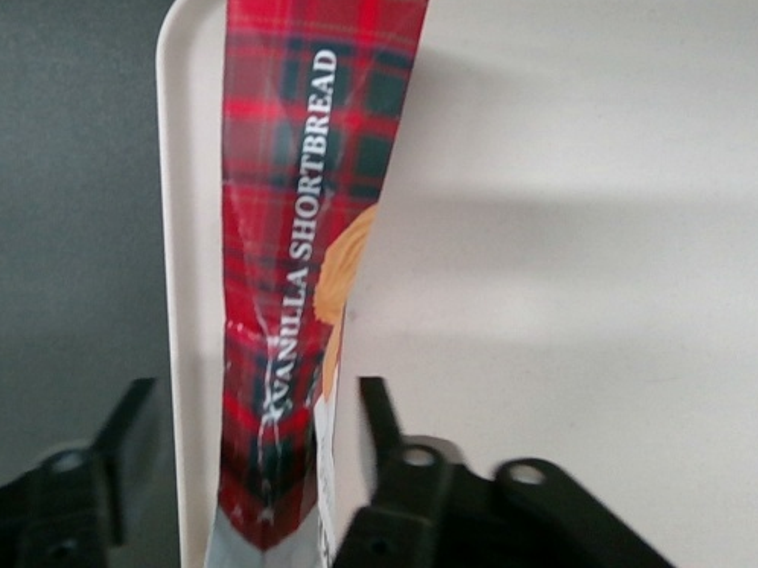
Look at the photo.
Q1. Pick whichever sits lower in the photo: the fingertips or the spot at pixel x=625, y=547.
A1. the spot at pixel x=625, y=547

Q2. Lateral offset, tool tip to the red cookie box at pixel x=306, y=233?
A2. right by 0.5 inches

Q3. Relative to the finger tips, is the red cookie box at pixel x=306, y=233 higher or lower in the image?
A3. higher

